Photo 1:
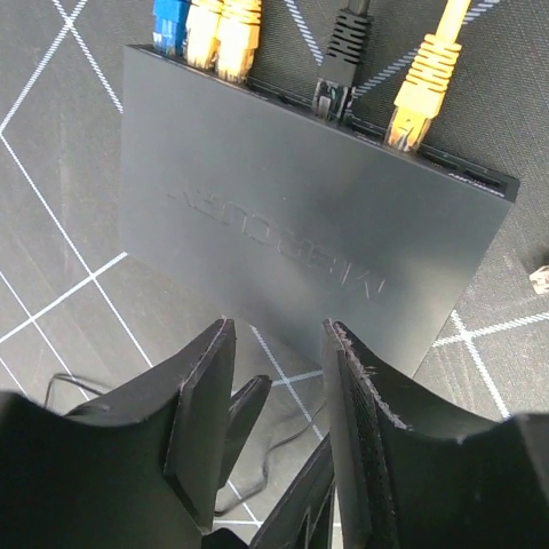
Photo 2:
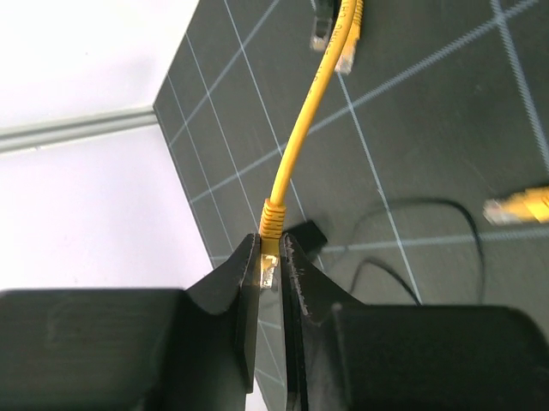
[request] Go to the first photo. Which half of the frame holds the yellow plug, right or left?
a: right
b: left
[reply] a: right
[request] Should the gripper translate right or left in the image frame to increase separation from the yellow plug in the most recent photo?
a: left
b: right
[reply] a: left
